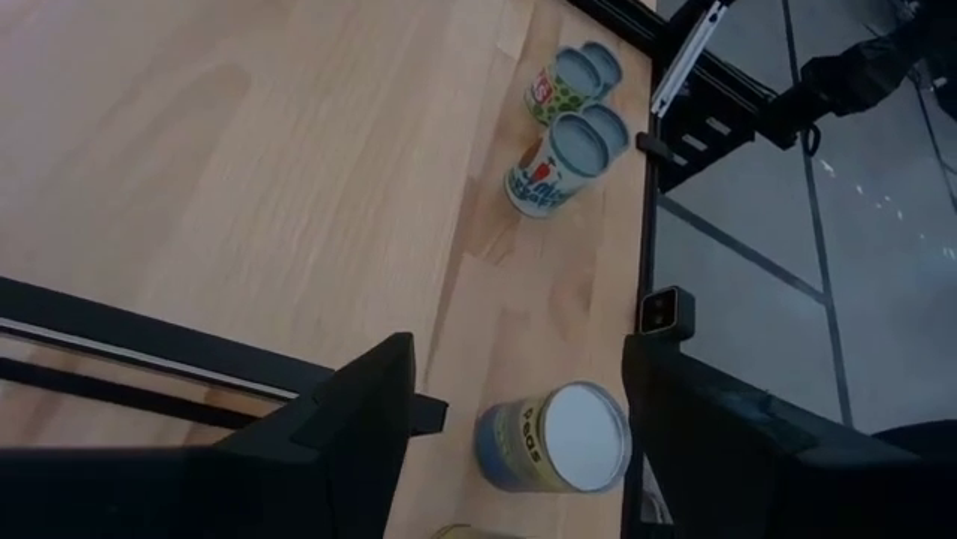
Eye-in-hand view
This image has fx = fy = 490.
* **tool tip to the can seen at (554,439) along axis:** 5.9 in
* **required lateral move for the can seen at (554,439):** right
* **Aim at the can seen at (554,439) image vertical direction:** down
